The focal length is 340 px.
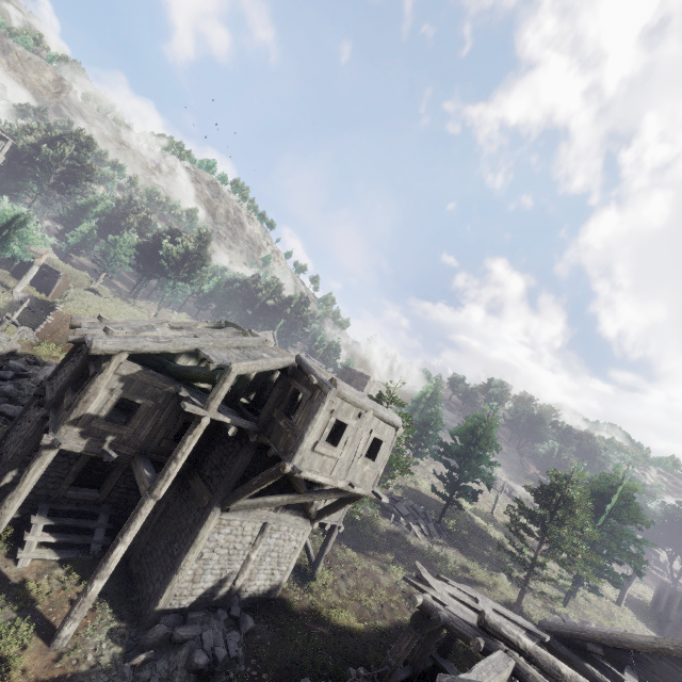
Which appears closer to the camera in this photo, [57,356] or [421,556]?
[421,556]

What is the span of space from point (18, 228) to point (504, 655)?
1694 inches

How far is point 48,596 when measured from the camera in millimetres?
10641

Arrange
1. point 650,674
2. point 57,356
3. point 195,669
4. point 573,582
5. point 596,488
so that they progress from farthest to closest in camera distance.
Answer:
point 596,488 → point 573,582 → point 57,356 → point 650,674 → point 195,669

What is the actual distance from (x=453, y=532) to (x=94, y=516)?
26.3 meters

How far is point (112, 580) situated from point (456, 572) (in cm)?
1963

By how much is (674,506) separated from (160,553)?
260ft

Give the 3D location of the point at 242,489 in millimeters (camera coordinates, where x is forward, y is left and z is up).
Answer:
(11430, 3304, -4983)

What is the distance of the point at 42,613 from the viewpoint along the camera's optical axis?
10.2 m

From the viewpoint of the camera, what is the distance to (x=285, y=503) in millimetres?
12516

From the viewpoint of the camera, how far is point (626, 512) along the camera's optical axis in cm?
2634

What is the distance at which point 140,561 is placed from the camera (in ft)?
42.2

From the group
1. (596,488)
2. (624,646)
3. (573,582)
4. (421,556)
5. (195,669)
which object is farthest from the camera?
(596,488)

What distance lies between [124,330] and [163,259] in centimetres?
4032

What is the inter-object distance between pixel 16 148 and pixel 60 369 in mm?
59344

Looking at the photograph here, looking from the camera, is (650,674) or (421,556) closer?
(650,674)

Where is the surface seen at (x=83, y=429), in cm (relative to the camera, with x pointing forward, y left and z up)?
(1110, 838, -290)

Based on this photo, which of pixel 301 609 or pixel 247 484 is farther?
pixel 301 609

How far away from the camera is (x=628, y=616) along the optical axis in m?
30.1

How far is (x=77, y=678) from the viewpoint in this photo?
359 inches

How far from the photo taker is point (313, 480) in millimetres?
11414

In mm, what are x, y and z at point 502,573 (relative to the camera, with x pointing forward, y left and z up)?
(24531, -11614, -16750)

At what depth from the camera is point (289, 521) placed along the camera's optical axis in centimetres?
1403
